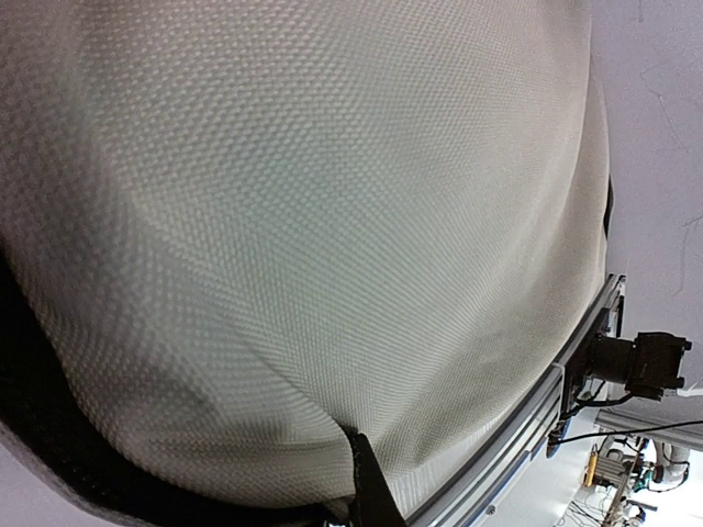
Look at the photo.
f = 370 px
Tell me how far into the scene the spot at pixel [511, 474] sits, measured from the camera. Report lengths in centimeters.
32.1 centimeters
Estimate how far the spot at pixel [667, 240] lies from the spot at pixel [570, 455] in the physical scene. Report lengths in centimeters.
40.1 centimeters
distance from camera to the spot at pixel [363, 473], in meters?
0.071 meters
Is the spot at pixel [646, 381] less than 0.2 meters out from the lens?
no
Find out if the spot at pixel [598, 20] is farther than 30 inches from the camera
no
